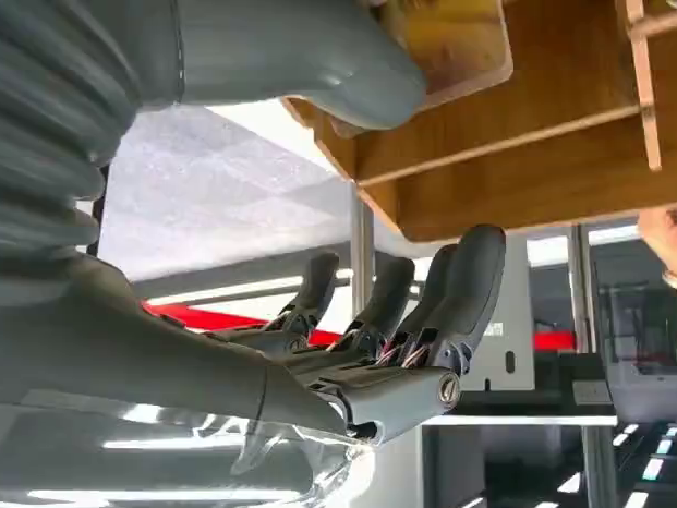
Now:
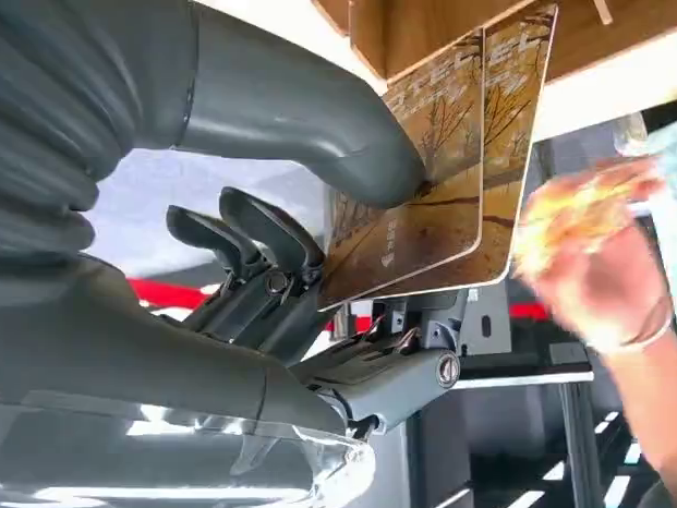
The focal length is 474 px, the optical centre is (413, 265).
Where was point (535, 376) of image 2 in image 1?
[557, 417]
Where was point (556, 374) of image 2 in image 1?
[578, 416]
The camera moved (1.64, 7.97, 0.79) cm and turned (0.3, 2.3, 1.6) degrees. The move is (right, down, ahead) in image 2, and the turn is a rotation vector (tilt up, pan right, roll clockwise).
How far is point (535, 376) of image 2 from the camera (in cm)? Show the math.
In image 1: (557, 417)
Lens distortion: small
Corrected for the turn = (557, 417) rotated by (-0.3, -2.3, -1.6) degrees = (541, 414)
Disparity in y = 414 - 376 = 38 px
Pixels from centre = 414 - 265 = 149 px
Depth = (focal length * move down - pixels from centre * move ahead) / disparity = (474 * 7.97 - 149 * 0.79) / 38 = (3777.78 - 117.71) / 38 = 3660.07 / 38 = 96.3 cm
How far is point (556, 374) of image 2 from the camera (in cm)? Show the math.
In image 1: (578, 416)
Lens distortion: small
Corrected for the turn = (578, 416) rotated by (-0.3, -2.3, -1.6) degrees = (561, 412)
Disparity in y = 412 - 374 = 38 px
Pixels from centre = 412 - 265 = 147 px
Depth = (focal length * move down - pixels from centre * move ahead) / disparity = (474 * 7.97 - 147 * 0.79) / 38 = (3777.78 - 116.13) / 38 = 3661.65 / 38 = 96.4 cm
